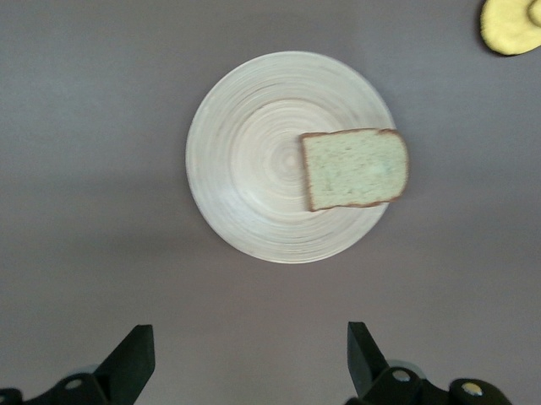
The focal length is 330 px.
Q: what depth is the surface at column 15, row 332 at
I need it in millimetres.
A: 561
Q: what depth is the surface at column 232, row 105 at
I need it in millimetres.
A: 463
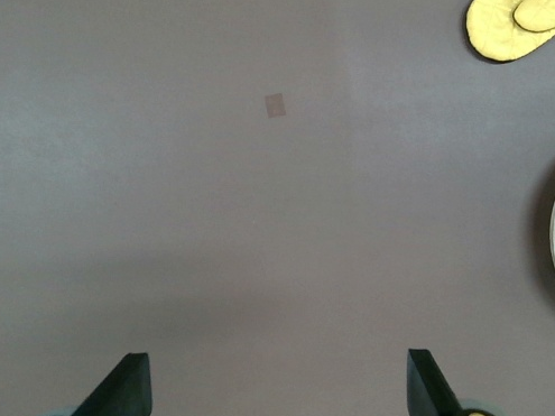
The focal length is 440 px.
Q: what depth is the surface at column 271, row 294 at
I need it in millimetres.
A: 596
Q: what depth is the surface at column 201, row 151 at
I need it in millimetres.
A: 587
